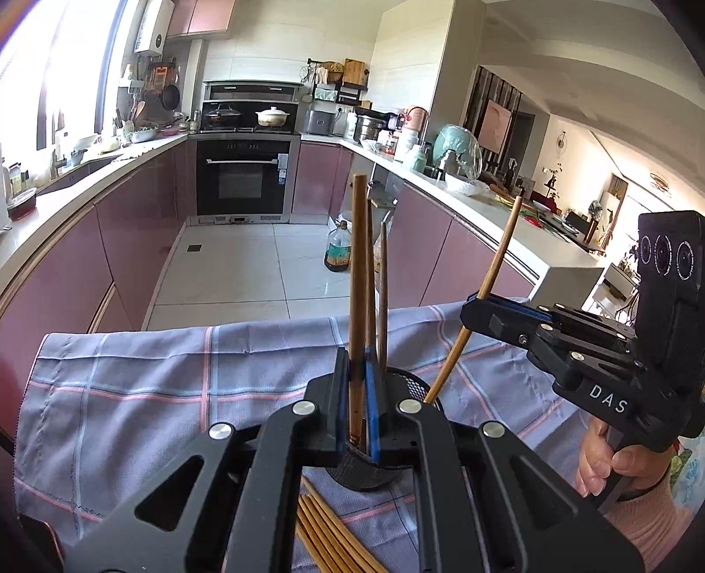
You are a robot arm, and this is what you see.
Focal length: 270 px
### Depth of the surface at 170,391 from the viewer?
It's about 24 centimeters away.

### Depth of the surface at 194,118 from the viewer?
It's about 178 centimeters away.

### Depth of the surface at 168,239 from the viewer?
It's about 149 centimeters away.

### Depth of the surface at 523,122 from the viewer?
It's about 298 centimeters away.

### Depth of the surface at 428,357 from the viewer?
It's about 37 centimeters away.

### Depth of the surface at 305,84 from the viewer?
It's about 200 centimeters away.

